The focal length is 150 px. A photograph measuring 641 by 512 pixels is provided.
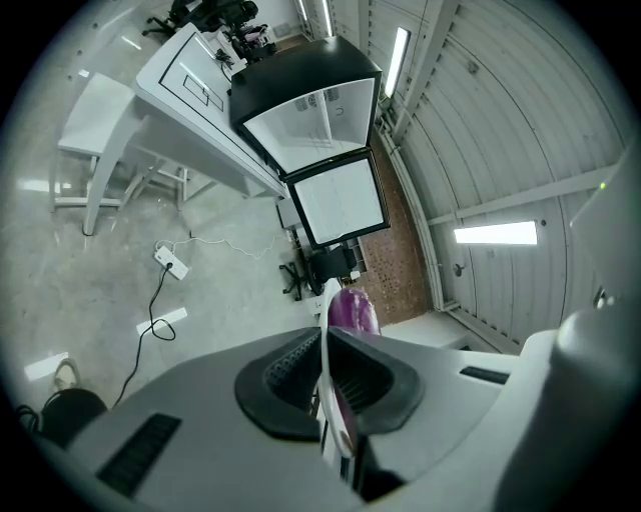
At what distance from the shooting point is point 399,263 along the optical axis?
2.953m

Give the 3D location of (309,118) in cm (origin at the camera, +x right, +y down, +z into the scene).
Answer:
(-5.4, -67.0, 58.1)

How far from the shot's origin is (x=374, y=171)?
664 millimetres

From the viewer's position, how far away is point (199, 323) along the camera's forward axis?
0.758 metres

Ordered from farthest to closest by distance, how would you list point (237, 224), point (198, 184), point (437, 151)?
1. point (437, 151)
2. point (237, 224)
3. point (198, 184)

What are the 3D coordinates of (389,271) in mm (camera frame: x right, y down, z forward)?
(1419, 327, 2983)

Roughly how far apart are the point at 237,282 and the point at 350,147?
1309 mm

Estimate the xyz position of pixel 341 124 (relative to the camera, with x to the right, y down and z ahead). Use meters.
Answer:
(0.101, -0.671, 0.620)

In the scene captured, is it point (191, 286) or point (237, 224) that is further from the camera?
point (237, 224)

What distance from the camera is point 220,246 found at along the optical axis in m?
1.149

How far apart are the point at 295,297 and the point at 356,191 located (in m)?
1.942

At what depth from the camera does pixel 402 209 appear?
2872 mm

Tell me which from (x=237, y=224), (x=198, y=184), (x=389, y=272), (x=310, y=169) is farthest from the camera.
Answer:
(x=389, y=272)

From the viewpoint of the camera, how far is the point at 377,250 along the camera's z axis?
2.962 meters

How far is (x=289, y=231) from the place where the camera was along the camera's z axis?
9.431 ft

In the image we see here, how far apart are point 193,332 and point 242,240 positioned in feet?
3.277

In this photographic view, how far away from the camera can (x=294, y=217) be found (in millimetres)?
2540

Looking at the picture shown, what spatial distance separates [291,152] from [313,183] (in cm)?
20.8

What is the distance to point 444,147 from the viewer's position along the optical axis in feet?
5.156

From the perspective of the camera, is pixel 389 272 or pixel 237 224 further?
pixel 389 272

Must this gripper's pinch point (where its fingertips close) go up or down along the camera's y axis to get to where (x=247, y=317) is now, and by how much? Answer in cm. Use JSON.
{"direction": "down", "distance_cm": 49.7}

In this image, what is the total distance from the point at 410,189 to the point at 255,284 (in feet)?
10.095

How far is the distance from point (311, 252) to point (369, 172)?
2.241 metres

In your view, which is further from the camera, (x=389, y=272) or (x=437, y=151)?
(x=389, y=272)

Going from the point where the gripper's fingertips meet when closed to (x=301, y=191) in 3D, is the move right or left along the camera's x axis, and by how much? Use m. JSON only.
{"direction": "left", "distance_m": 0.102}

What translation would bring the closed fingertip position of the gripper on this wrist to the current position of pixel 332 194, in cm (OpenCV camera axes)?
(4.6, -36.1, 60.9)

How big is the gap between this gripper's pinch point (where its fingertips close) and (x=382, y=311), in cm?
347.8
